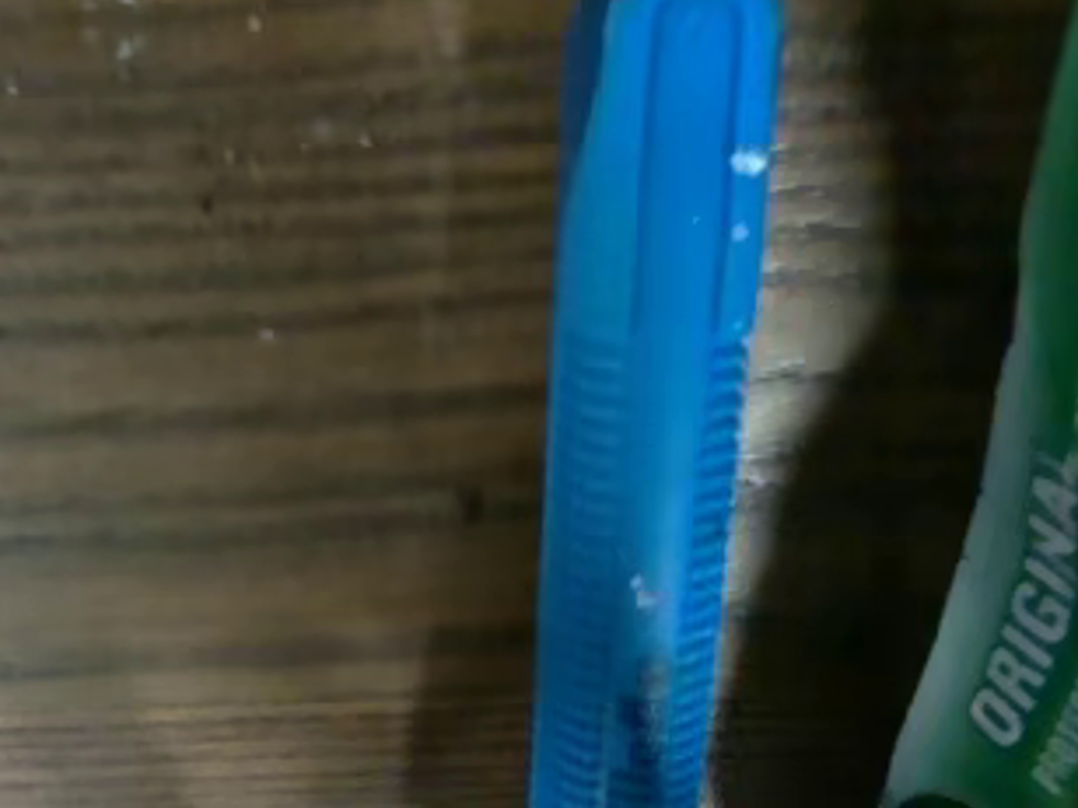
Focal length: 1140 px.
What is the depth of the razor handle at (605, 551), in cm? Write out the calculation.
Actual size ≈ 1.1 cm
Opposite edges: (540, 546), (728, 562)
Apparent size = sqrt((728 - 540)^2 + (562 - 546)^2) = 189 px
Depth = focal length * actual size / apparent size = 1140 * 1.1 / 189 = 6.6 cm
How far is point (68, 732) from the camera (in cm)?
8.7
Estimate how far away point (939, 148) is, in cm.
6.8
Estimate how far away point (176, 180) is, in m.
0.069
